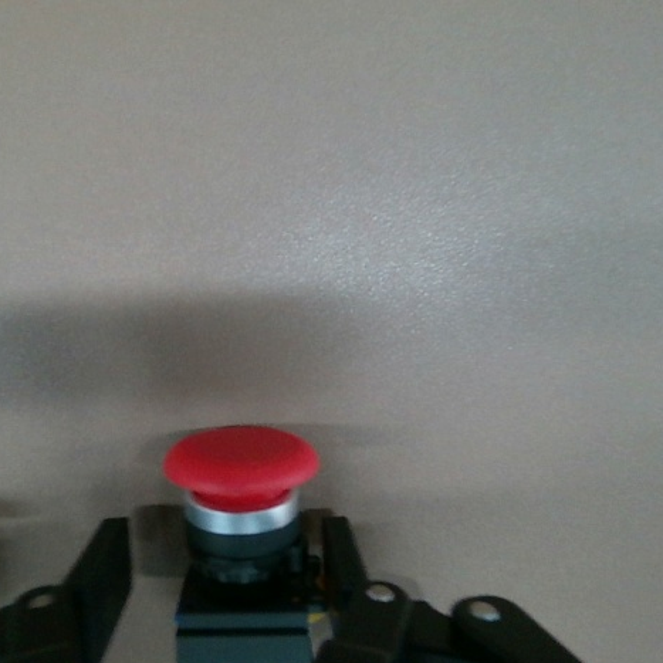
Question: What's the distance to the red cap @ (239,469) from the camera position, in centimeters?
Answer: about 13.9 centimeters

